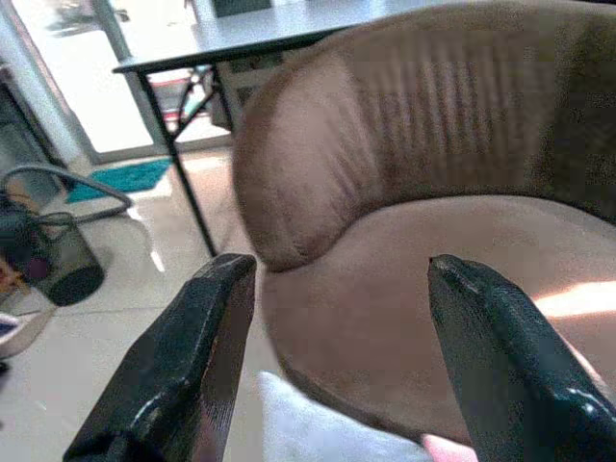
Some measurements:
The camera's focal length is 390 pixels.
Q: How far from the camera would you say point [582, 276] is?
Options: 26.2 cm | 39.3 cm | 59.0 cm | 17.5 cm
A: 59.0 cm
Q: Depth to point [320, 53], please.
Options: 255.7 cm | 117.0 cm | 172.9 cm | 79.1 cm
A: 79.1 cm
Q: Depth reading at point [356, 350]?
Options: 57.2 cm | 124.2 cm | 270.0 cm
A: 57.2 cm
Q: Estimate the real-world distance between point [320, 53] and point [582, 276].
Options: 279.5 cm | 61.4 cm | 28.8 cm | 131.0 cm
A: 61.4 cm
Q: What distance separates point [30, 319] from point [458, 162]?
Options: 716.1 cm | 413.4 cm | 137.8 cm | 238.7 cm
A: 137.8 cm
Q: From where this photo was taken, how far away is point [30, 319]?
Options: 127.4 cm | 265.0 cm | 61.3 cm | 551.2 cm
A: 127.4 cm
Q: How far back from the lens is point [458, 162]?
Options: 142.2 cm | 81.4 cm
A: 81.4 cm
